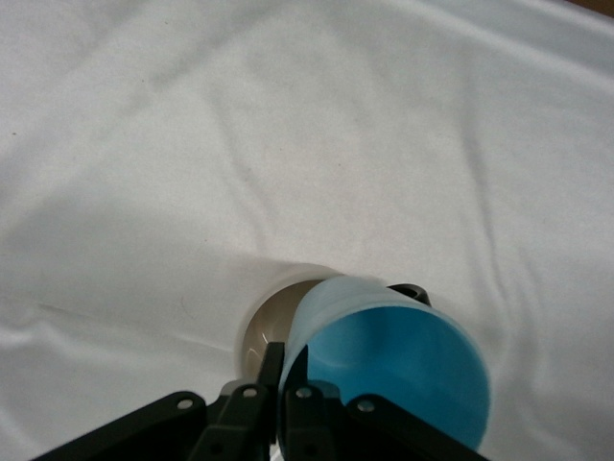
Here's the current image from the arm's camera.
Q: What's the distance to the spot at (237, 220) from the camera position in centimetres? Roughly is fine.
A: 29
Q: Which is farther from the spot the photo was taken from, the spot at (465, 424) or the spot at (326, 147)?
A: spot at (326, 147)
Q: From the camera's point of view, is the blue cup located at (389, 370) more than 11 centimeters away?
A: yes
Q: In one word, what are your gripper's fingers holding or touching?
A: Cup
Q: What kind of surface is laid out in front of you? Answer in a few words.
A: A wrinkled white cloth
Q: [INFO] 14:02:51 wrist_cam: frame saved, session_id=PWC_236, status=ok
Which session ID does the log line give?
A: The session ID is PWC_236.
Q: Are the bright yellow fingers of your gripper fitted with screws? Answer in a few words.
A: Yes, but the fingers are black.
